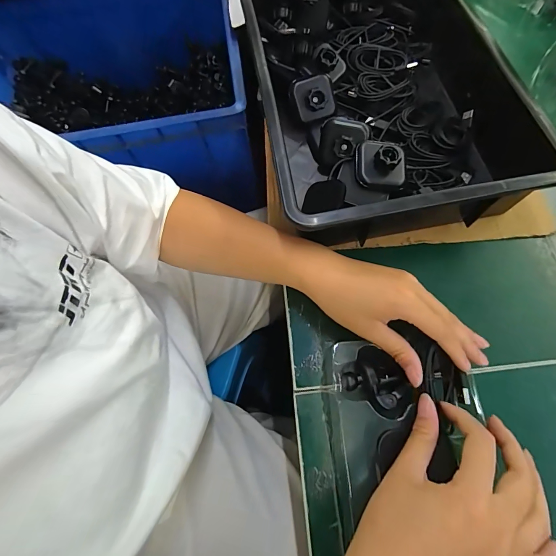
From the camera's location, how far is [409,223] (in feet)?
1.21

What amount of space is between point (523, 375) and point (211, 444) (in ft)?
1.22

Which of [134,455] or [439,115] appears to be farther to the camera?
[439,115]

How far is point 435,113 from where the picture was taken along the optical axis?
1.328ft

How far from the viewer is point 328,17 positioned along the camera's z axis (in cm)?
42.8

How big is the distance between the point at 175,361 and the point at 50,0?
2.646 feet

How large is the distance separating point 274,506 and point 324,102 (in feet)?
1.58

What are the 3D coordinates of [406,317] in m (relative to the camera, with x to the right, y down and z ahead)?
(0.102, 0.029, 0.268)

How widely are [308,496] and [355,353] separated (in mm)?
126

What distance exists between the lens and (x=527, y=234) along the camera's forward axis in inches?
14.30

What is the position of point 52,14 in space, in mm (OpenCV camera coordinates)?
(-485, -573, 677)

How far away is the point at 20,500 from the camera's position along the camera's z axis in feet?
0.72

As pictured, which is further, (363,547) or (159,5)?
(159,5)

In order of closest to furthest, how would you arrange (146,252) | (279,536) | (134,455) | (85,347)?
(85,347) → (134,455) → (146,252) → (279,536)

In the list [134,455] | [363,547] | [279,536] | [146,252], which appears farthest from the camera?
[279,536]

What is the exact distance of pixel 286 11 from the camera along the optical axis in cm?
42.4

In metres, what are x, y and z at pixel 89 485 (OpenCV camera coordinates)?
(-0.130, 0.140, 0.259)

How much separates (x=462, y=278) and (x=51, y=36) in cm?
95.2

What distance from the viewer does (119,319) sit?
286mm

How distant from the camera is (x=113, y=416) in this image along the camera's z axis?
278 millimetres

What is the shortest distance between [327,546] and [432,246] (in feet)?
0.96

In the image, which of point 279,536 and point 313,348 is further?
point 279,536

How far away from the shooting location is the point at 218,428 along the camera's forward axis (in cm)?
49.0
